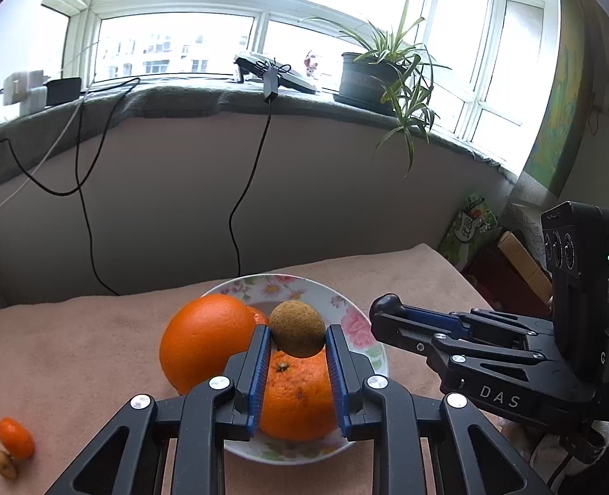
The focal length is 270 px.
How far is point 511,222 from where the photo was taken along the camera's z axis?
920 mm

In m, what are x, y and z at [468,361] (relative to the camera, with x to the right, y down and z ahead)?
(0.076, 0.050, 0.096)

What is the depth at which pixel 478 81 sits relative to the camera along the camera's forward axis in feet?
4.38

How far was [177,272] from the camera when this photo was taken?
0.41 metres

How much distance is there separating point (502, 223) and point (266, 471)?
1.26 m

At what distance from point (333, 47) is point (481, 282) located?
1.16 m

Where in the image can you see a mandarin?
[257, 315]

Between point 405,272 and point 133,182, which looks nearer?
point 133,182

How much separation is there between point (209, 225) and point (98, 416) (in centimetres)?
31.4

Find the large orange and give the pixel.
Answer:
(205,338)

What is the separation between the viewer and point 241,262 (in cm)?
46.7

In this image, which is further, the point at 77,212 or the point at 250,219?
the point at 250,219

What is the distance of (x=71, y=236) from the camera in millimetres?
278

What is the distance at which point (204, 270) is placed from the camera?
17.24 inches

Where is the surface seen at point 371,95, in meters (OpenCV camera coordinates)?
(0.132, -0.298, 0.443)

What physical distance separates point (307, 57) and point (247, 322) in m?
1.14

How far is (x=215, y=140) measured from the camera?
1.061ft

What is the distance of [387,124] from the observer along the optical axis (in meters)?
0.43

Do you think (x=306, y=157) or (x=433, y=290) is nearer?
(x=433, y=290)
